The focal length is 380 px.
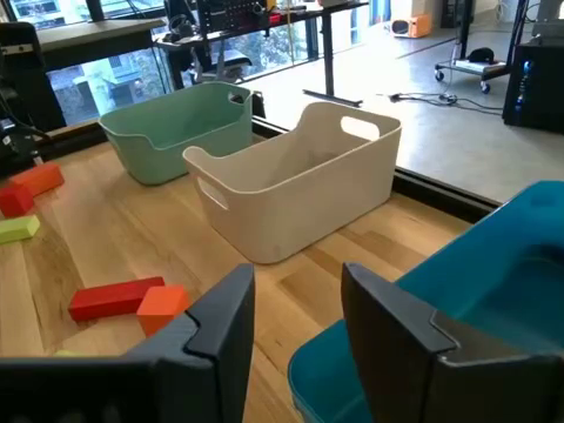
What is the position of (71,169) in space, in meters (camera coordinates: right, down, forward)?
(-0.343, -0.068, 0.601)

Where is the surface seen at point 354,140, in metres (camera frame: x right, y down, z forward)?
(0.083, -0.082, 0.442)

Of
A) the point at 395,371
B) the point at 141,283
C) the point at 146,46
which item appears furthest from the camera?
the point at 146,46

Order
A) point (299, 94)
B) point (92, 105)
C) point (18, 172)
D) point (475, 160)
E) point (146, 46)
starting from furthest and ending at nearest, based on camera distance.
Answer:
point (299, 94) > point (92, 105) > point (475, 160) > point (146, 46) > point (18, 172)

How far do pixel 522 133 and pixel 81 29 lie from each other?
2514mm

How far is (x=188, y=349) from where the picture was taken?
0.060 m

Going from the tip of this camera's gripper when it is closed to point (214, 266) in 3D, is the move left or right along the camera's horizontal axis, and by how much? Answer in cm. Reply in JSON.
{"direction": "left", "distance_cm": 7.0}

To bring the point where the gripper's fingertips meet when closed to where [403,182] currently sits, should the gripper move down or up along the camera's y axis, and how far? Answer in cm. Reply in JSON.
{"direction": "up", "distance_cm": 5.0}

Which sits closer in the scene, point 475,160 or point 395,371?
point 395,371

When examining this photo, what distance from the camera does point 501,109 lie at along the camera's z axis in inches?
109.88

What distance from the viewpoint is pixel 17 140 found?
616 millimetres

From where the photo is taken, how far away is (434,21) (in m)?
5.104

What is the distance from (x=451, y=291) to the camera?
0.262 meters

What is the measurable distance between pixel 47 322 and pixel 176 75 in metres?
2.788

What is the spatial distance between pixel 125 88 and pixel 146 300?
321.5 cm

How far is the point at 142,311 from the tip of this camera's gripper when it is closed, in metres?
0.202

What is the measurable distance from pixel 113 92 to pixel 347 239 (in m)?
3.183

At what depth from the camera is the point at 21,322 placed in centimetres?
32.0

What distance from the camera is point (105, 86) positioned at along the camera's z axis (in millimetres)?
2978

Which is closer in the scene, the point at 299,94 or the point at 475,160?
the point at 475,160

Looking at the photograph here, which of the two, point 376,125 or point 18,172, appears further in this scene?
point 18,172

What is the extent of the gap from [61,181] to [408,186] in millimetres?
485

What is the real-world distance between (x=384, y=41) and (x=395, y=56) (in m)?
0.958

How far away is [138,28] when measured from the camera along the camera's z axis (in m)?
1.012

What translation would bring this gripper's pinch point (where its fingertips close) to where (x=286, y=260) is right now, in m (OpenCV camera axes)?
(-0.002, 0.026, 0.244)

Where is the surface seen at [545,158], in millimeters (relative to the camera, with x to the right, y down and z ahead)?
(1458, -296, 2153)

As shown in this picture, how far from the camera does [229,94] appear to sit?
2.009 ft
